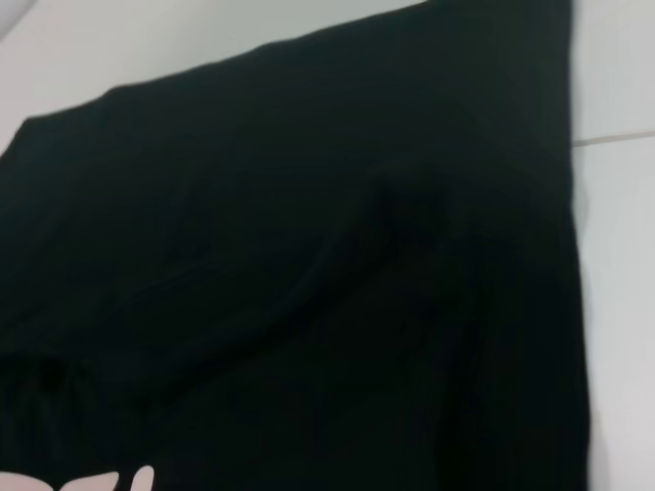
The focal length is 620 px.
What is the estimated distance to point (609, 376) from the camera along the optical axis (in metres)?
0.241

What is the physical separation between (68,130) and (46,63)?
0.217 metres

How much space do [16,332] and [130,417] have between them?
140mm

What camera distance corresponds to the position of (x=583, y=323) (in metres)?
0.261

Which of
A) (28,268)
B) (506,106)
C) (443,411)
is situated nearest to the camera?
(443,411)

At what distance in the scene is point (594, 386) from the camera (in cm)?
24.2

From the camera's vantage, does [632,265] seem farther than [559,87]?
No

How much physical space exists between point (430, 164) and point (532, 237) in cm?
7.9

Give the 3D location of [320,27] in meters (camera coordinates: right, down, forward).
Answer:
(-0.011, -0.182, 0.515)

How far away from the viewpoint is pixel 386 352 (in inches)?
11.20

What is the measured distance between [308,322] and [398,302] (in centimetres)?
4.7

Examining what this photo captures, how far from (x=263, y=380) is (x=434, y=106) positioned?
19.6 centimetres

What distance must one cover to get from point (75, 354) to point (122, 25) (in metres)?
0.490

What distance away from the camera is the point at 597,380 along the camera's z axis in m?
0.244

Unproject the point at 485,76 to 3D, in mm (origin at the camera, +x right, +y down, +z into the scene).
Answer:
(93, -105, 381)

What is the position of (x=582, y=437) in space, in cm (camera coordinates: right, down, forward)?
(9.2, 7.0, 23.2)

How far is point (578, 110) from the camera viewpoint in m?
0.333

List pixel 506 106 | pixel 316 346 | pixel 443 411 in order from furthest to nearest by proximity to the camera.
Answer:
pixel 506 106 → pixel 316 346 → pixel 443 411

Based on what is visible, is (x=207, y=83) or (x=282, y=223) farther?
(x=207, y=83)

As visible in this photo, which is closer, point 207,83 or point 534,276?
point 534,276

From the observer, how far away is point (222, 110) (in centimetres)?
48.9

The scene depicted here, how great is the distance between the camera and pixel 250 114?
0.469 m

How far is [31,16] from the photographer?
3.016ft
